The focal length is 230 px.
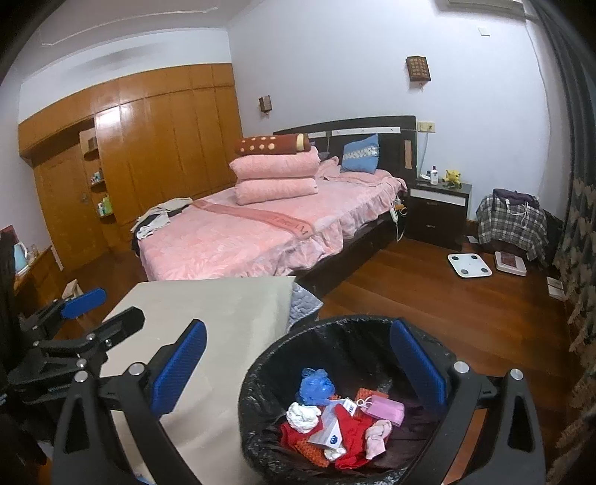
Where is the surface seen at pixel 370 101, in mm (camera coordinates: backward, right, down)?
(-1769, 694, -1478)

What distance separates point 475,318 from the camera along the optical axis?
89.2 centimetres

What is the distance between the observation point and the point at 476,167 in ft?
4.395

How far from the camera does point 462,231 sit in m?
1.370

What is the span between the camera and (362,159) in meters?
1.822

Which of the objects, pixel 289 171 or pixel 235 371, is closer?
pixel 235 371

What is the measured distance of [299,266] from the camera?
3.536ft

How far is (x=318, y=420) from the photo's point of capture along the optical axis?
0.329m

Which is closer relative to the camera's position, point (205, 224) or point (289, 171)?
point (205, 224)

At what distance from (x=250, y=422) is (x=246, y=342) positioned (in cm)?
19.3

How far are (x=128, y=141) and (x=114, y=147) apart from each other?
0.215m

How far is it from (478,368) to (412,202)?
1.301 metres

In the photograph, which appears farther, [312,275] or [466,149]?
[466,149]

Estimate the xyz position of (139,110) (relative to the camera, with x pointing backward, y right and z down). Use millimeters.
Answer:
(-2115, -2181, -1994)

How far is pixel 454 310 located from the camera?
38.86 inches

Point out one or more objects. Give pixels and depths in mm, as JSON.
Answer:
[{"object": "black-lined trash bin", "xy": [346, 335], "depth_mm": 422}, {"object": "wooden floor", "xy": [465, 317], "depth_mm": 924}]

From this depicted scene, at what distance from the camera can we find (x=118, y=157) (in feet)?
7.055

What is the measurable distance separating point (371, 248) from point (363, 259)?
111 mm
